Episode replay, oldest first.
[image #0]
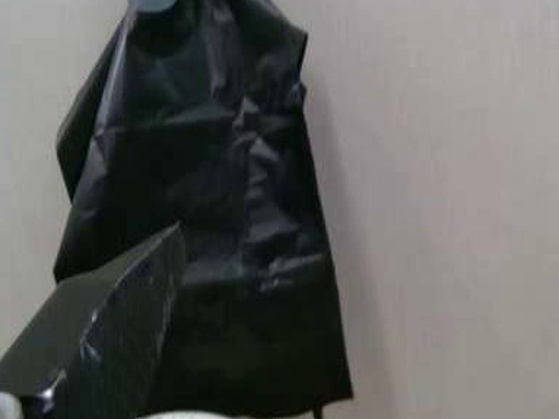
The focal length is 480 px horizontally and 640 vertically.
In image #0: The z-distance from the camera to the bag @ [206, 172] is 44.5 cm.
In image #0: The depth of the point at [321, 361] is 48.2 cm.
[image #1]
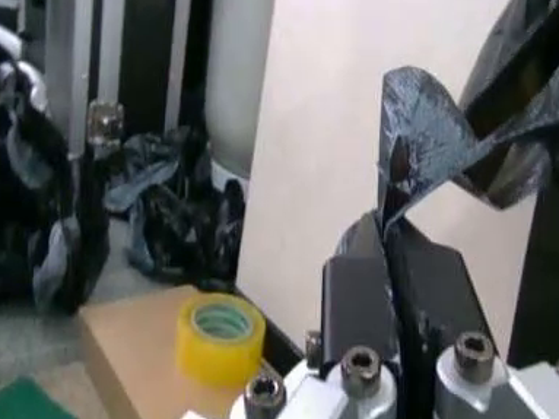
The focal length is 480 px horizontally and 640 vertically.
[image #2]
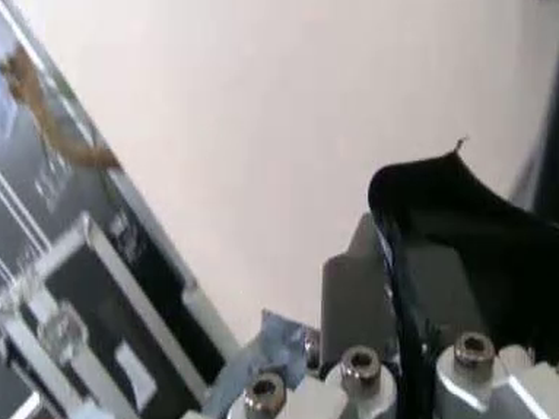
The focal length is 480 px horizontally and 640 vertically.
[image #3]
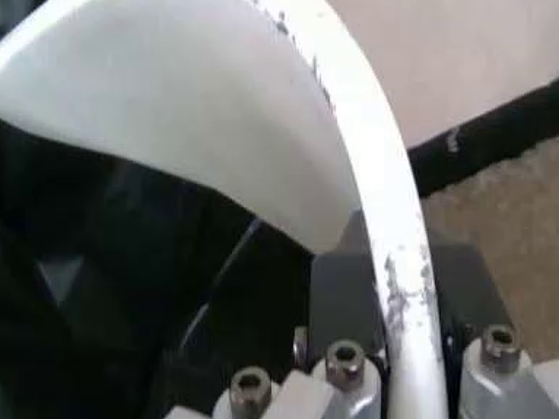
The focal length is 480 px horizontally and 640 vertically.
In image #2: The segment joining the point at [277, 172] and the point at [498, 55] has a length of 25.3 cm.
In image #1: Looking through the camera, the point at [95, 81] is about 111.4 cm away.
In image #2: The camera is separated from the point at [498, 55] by 32.4 cm.
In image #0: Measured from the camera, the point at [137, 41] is 44.5 cm away.
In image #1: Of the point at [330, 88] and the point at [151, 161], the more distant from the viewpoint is the point at [151, 161].
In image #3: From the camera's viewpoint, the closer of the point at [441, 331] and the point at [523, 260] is the point at [441, 331].
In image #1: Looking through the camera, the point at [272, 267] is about 78.5 cm away.
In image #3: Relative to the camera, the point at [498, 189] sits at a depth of 41.6 cm.
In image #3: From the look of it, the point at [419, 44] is 33.3 cm from the camera.
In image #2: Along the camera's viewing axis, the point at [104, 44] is 59.5 cm out.
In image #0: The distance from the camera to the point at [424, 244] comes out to 48.2 cm.
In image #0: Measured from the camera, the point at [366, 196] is 48.8 cm away.
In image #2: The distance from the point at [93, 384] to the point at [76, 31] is 71.0 cm.
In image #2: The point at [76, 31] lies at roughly 61.4 cm from the camera.
